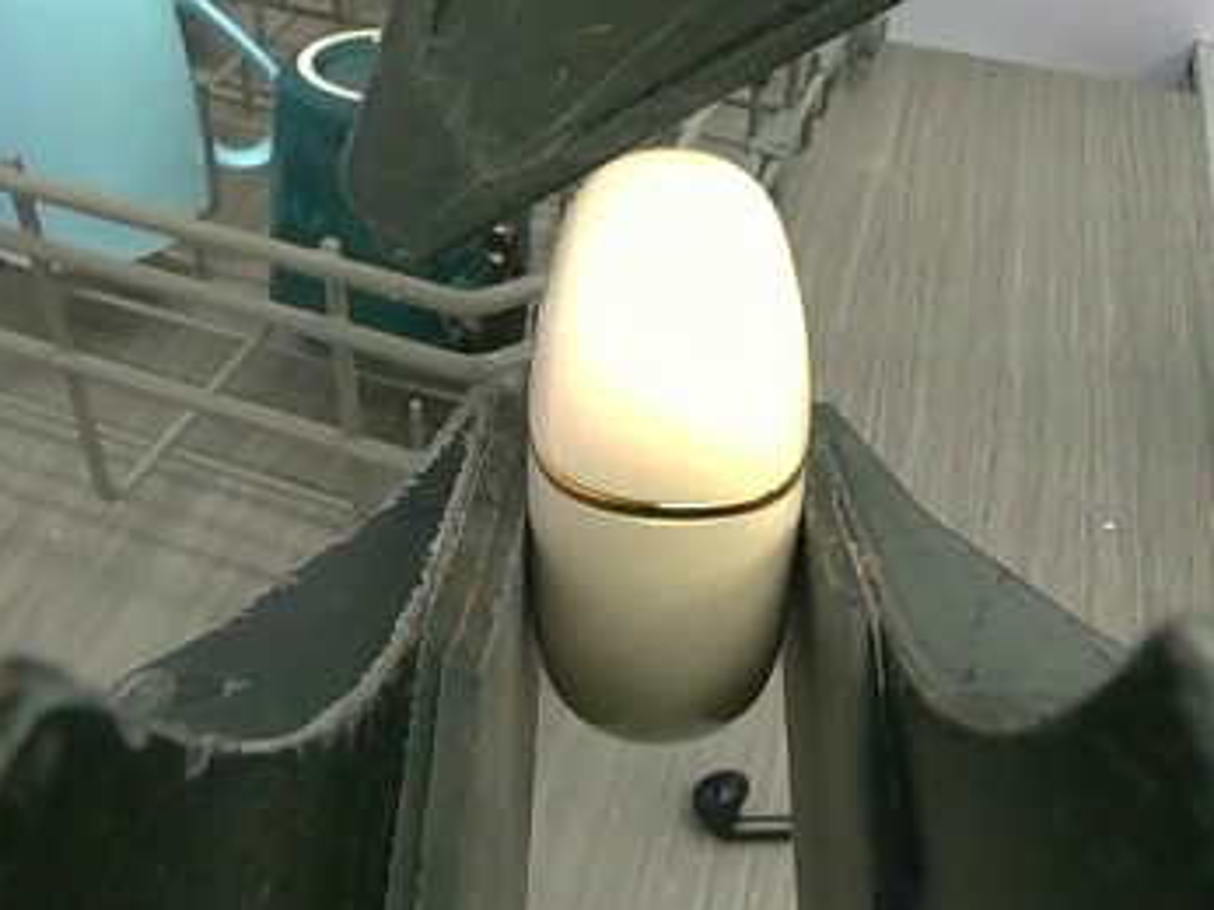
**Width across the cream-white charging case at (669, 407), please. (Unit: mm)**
21

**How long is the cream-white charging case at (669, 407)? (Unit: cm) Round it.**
5

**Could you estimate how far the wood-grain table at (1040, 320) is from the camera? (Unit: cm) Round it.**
56

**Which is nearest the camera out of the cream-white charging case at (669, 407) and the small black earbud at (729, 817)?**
cream-white charging case

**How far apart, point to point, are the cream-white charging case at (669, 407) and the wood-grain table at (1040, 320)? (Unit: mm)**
480

